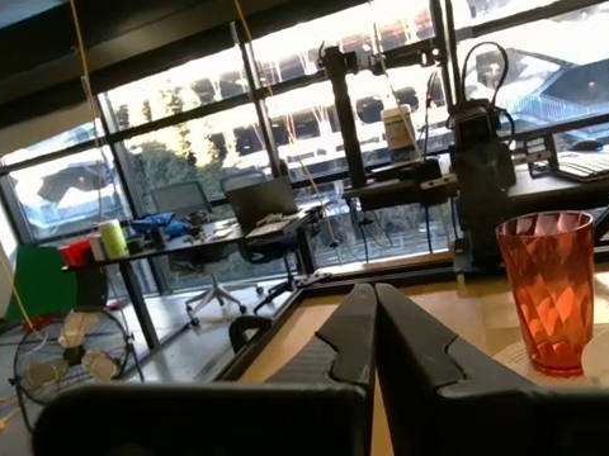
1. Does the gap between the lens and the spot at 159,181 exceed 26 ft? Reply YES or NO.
NO
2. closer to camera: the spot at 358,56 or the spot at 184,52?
The spot at 358,56
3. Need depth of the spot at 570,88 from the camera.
9.4 ft
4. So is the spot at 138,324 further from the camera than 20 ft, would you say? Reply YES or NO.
NO
